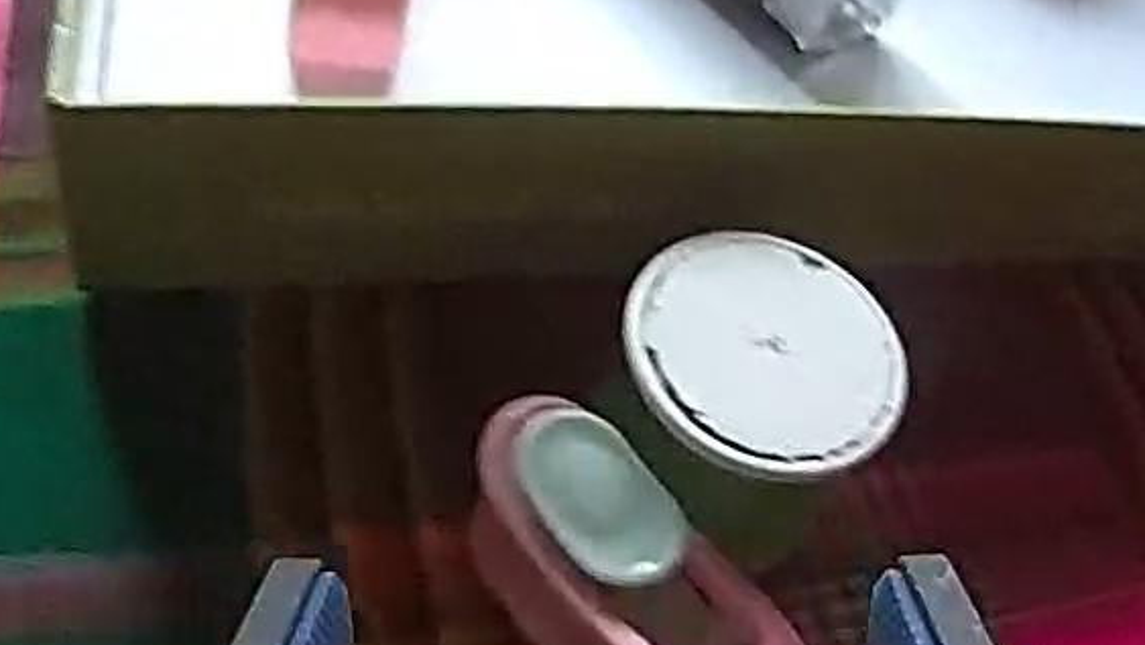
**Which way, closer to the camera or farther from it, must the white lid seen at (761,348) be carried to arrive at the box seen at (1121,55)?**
Farther

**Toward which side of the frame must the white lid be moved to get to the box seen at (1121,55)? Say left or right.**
Right

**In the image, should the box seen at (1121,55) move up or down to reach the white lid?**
Down

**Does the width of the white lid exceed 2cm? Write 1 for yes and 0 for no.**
1

